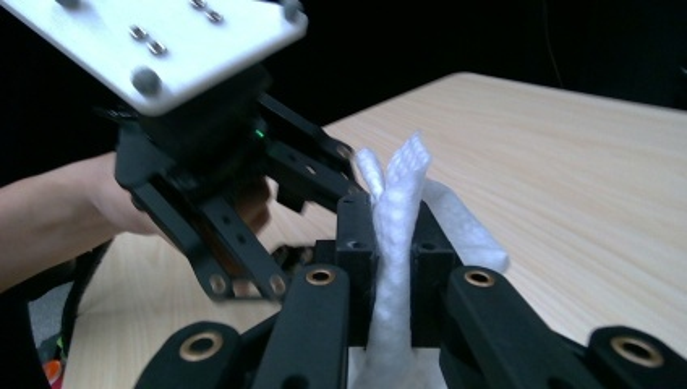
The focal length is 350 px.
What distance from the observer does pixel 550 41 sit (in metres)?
1.265

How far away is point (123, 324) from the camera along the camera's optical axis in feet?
0.914

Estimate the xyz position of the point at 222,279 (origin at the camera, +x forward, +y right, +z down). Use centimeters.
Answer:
(13.1, -4.4, 3.1)

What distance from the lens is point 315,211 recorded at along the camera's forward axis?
35.2 cm

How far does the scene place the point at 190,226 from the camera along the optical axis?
14.1 centimetres

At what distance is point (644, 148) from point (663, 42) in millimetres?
1212

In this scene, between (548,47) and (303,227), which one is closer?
(303,227)

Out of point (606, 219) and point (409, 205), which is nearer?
point (409, 205)

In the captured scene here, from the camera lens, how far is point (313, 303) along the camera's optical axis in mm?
63

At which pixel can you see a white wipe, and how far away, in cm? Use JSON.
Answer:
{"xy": [397, 243], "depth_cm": 8.7}

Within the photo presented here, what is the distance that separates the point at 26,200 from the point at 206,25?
0.181 m

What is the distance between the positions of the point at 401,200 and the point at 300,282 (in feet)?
0.123

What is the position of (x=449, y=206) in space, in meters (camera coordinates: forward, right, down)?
(0.121, 0.037, 0.004)

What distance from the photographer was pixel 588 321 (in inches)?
8.01

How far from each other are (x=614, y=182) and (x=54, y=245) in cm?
42.1

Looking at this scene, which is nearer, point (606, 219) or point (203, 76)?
point (203, 76)

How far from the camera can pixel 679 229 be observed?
24.3 cm

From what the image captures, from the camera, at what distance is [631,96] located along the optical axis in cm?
125.3
